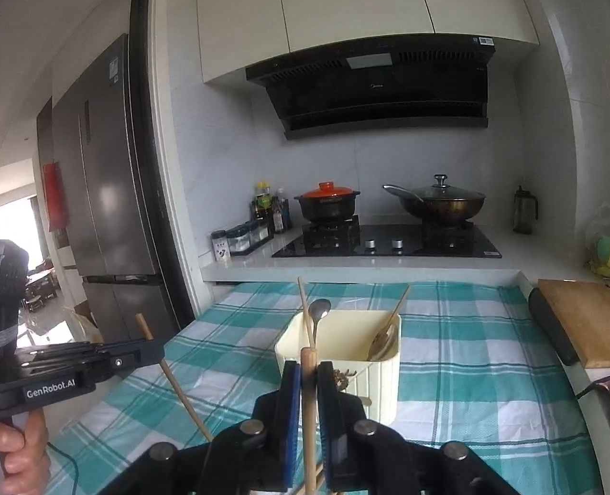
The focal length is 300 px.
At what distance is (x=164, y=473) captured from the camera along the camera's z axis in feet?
0.171

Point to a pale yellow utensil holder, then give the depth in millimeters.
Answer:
(350,367), 319 millimeters

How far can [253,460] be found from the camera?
0.066 m

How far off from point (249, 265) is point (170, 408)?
58.6cm

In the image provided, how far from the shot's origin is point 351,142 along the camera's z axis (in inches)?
49.64

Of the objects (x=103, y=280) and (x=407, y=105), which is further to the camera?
(x=103, y=280)

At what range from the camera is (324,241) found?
105.9 centimetres

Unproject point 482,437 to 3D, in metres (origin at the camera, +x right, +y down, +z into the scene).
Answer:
(0.239, 0.241, 0.276)

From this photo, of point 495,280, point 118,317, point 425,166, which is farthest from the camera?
point 118,317

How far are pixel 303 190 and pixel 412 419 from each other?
118.5 centimetres

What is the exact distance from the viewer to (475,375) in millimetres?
394

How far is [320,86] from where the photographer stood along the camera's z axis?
1045 millimetres

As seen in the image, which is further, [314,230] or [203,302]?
[314,230]

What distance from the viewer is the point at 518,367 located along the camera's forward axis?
379 millimetres

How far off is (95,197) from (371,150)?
124.8 cm

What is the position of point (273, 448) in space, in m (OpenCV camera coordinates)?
(-0.009, 0.056, 0.068)

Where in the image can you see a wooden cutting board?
(598, 323)

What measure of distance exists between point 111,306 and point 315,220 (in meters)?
1.133

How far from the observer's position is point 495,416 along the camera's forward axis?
0.985 feet

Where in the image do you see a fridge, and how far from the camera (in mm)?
(115, 209), 1024 mm
